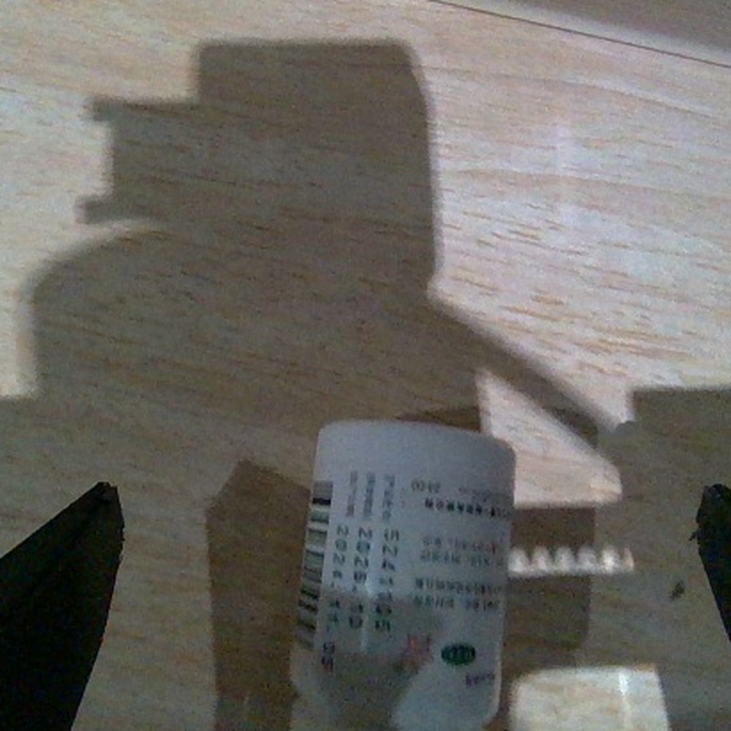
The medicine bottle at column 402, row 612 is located 0.6 in from the end effector's fingertips.
